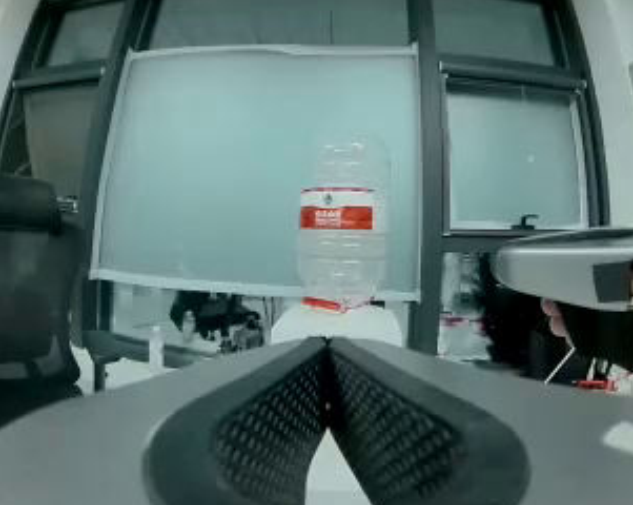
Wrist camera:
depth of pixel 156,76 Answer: 1.40 m
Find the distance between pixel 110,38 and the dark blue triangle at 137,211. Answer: not in view
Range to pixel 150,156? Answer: 1.43 m
